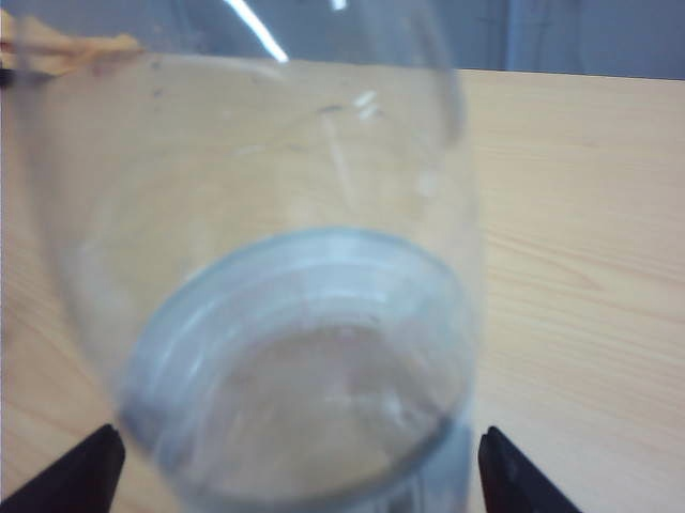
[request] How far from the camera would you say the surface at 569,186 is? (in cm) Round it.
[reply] Maybe 37 centimeters.
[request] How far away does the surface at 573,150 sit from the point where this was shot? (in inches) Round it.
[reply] It's 16 inches away.
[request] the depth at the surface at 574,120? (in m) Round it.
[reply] About 0.46 meters from the camera.
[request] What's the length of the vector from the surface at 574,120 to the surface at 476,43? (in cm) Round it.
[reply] About 150 centimeters apart.
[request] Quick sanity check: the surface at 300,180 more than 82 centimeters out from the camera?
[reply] No.
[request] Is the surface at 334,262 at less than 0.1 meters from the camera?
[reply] No.
